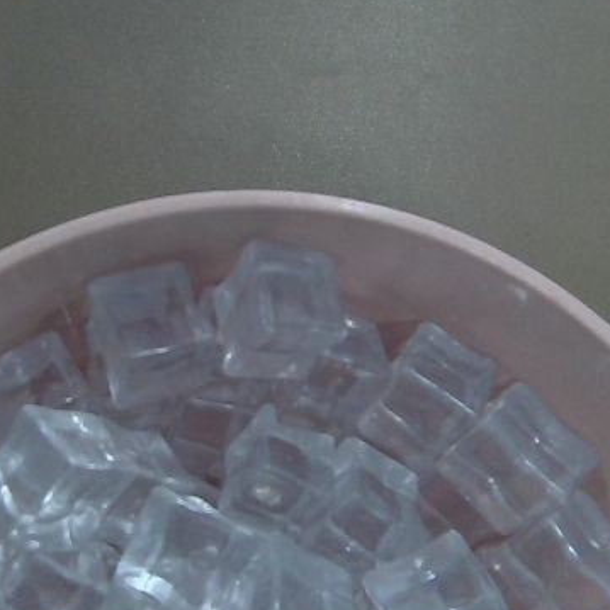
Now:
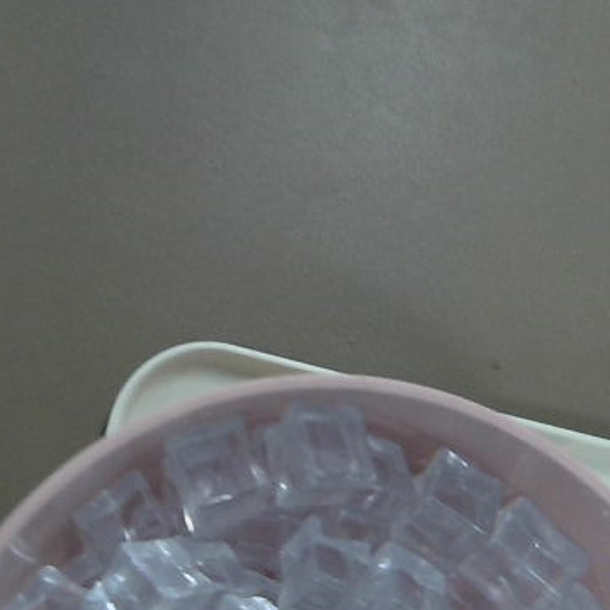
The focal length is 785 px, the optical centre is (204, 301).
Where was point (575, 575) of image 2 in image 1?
[578, 477]
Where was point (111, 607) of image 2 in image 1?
[6, 489]
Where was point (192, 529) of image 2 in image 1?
[117, 395]
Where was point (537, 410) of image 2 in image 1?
hidden
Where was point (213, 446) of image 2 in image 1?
[148, 294]
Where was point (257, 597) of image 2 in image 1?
[194, 497]
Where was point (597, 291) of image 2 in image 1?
[595, 200]
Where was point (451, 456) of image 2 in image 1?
[436, 331]
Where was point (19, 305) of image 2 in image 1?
out of view
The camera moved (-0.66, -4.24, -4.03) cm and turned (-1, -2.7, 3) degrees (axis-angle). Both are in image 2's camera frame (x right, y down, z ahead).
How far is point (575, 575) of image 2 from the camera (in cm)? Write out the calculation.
In image 1: (578, 477)
Lens distortion: small
With the camera's turn undone = (578, 477) rotated by (1, 2.7, -3) degrees = (632, 446)
Shift in y = 446 - 575 = -129 px
Pixels from centre = 446 - 301 = 145 px
Depth = (focal length * move down - pixels from centre * move ahead) / shift = (785 * (-4.24) - 145 * (-4.03)) / (-129) = (-3328.4 - (-584.35)) / (-129) = -2744.05 / (-129) = 21.3 cm
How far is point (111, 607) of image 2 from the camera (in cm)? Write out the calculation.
In image 1: (6, 489)
Lens distortion: small
With the camera's turn undone = (6, 489) rotated by (1, 2.7, -3) degrees = (55, 482)
Shift in y = 482 - 607 = -125 px
Pixels from centre = 482 - 301 = 181 px
Depth = (focal length * move down - pixels from centre * move ahead) / shift = (785 * (-4.24) - 181 * (-4.03)) / (-125) = (-3328.4 - (-729.43)) / (-125) = -2598.97 / (-125) = 20.8 cm
